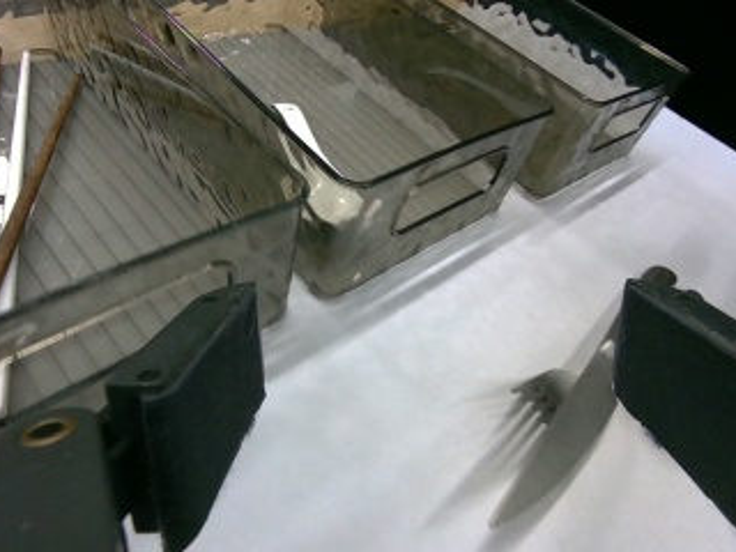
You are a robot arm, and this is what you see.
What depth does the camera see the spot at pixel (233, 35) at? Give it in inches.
It's roughly 15.6 in from the lens.
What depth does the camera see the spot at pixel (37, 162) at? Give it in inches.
It's roughly 10.1 in from the lens.
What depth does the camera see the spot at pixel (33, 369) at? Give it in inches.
It's roughly 7.8 in from the lens.
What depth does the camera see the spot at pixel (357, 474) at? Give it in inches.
It's roughly 7.8 in from the lens.
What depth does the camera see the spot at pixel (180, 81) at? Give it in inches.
It's roughly 9.0 in from the lens.
